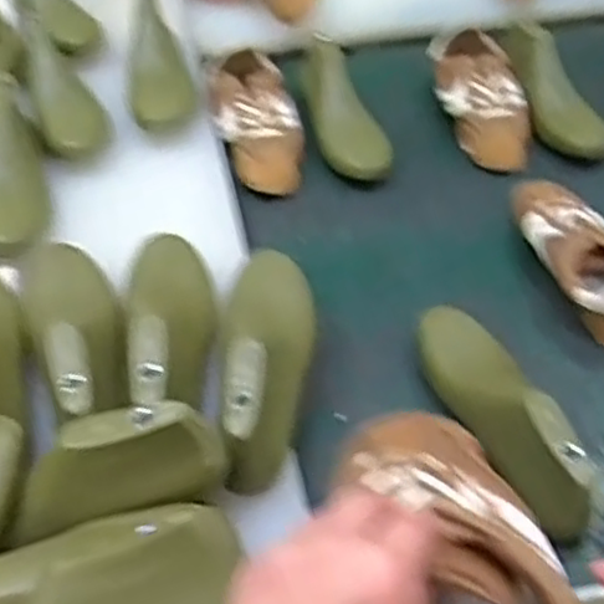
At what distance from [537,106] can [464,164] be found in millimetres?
130

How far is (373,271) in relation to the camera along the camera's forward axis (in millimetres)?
908

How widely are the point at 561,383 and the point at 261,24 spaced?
70.6cm

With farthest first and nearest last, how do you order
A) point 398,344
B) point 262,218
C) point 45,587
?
point 262,218 → point 398,344 → point 45,587

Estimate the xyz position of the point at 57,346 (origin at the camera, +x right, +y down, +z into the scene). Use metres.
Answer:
(-0.190, 0.035, 0.652)

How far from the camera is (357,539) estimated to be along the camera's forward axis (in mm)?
307

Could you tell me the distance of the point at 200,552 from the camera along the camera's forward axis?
1.537 feet

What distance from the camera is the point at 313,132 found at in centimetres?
105.1

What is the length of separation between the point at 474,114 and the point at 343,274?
29.4cm

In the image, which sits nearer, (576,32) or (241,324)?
(241,324)

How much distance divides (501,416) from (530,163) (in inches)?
18.38

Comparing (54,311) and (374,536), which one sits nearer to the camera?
(374,536)

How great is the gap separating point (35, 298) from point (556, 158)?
64.3 centimetres

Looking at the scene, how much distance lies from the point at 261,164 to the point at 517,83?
13.84 inches

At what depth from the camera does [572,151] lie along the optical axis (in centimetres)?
102.1

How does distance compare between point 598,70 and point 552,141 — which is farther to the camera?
point 598,70

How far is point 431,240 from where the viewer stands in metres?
0.924

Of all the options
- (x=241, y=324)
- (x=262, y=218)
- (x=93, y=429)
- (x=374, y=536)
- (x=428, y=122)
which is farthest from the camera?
(x=428, y=122)

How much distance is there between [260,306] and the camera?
73.4cm

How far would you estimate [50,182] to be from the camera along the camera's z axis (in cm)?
93.1

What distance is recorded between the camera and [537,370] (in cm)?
80.5

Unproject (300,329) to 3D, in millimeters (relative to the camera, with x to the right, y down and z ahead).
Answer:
(-2, 25, 734)

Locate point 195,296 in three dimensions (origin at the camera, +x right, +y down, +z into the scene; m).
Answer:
(-0.096, -0.005, 0.761)
